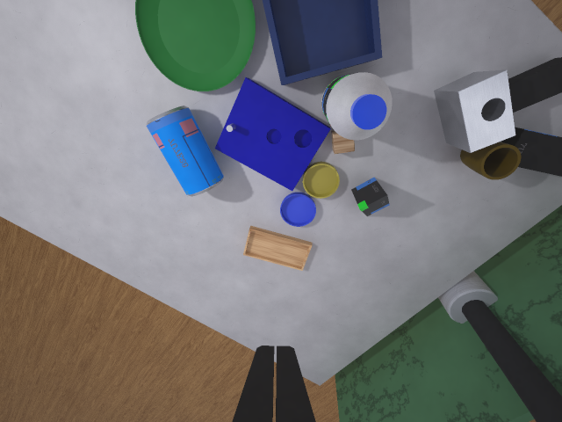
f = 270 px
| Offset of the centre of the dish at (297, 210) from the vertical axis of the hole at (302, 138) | 124 mm |
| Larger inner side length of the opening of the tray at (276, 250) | 112 mm |
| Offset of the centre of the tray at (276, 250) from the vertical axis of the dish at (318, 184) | 157 mm |
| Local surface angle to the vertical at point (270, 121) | 90 degrees |
